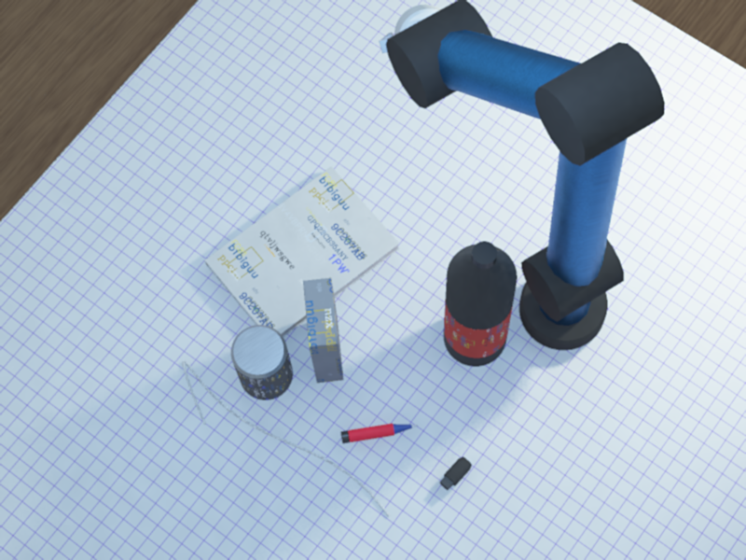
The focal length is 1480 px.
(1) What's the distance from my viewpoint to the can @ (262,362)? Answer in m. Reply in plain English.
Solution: Close to 1.93m.
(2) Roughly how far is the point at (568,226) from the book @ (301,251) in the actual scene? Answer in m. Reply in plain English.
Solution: About 0.48m, straight-line.
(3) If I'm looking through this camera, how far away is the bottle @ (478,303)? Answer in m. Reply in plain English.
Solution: Estimated at 1.81m.
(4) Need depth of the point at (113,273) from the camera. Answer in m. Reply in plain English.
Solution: Roughly 2.10m.
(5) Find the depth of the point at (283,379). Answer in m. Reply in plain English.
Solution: Roughly 1.98m from the viewpoint.
